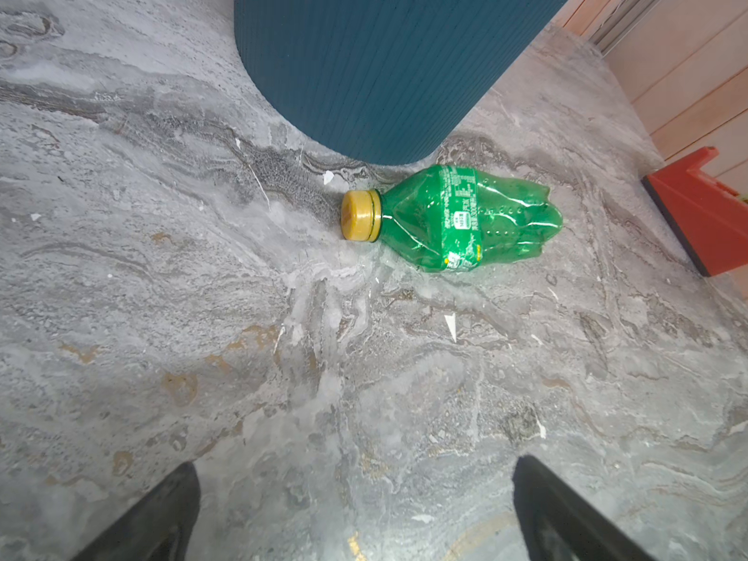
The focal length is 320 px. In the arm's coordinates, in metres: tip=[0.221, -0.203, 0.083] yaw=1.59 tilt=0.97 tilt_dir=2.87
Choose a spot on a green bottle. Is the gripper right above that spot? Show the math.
Green bottle: at (458, 217)
Going straight down, the gripper lands at: (295, 471)
Gap right in the picture ≈ 0.091 m
Gap up in the picture ≈ 0.139 m
Picture right, in the arm's axes = (cos(yaw), sin(yaw)) = (cos(1.59), sin(1.59)) = (-0.019, 1.000)
Picture up, in the arm's axes = (-sin(yaw), cos(yaw)) = (-1.000, -0.019)
Move = gap right × picture right + gap up × picture up = 0.091 × (-0.019, 1.000) + 0.139 × (-1.000, -0.019) = (-0.141, 0.088) m
Target = tip + move = (0.221, -0.203) + (-0.141, 0.088) = (0.080, -0.115) m
Distance to move = √((-0.141)² + 0.088²) = 0.166 m
Lined up (within 0.02 m)? 0.166 ≥ 0.02, so no
